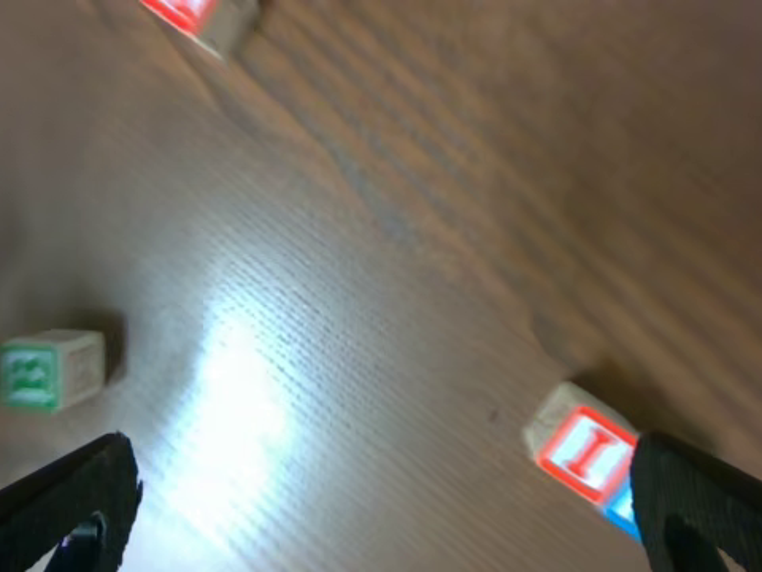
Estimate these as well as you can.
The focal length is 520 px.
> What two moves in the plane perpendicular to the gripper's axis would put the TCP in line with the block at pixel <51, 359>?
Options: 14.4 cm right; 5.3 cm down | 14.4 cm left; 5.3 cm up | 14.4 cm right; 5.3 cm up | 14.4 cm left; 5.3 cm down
14.4 cm left; 5.3 cm down
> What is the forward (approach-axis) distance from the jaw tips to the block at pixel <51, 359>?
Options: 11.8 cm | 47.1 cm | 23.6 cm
11.8 cm
